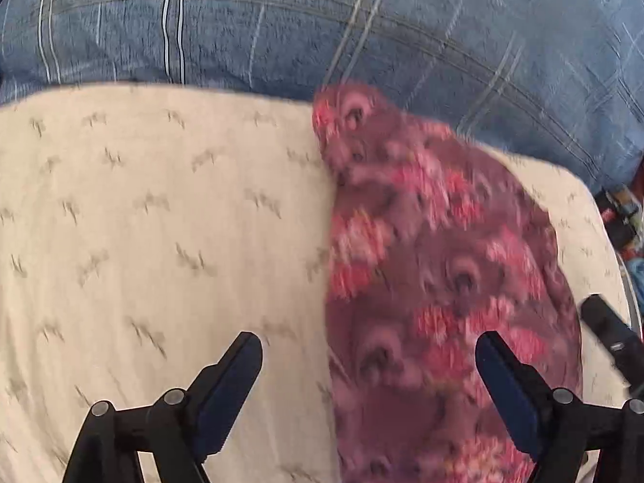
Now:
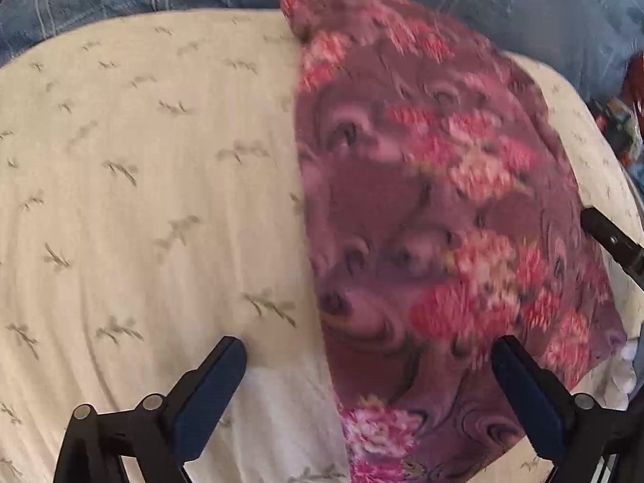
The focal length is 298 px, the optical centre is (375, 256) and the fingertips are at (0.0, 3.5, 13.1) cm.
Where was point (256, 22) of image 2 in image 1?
[281, 128]
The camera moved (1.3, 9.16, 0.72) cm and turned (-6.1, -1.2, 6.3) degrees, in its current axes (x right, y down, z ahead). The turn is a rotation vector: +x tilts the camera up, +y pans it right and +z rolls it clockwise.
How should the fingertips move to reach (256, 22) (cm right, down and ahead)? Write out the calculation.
In image 1: (281, 128)
Lens distortion: too large to triangulate
Estimated depth ≈ 18.2 cm
Right of the camera ≈ -10.3 cm
Down from the camera ≈ -20.2 cm
From the fingertips = (right, down, depth) - fingertips = (-10.3, -20.2, 18.2) - (0.0, 3.5, 13.1) = (-10.3, -23.7, 5.1) cm
Between the fingers? no
